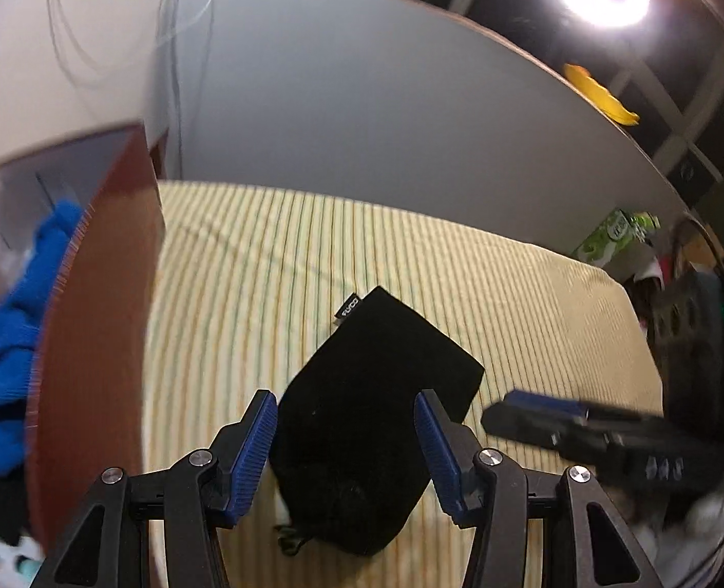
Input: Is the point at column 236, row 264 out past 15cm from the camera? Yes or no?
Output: Yes
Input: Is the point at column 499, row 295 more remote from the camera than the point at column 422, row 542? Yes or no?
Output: Yes
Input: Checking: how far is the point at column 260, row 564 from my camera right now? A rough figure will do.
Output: Approximately 12cm.
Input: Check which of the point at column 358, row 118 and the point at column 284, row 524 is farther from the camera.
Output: The point at column 358, row 118, it's more distant.
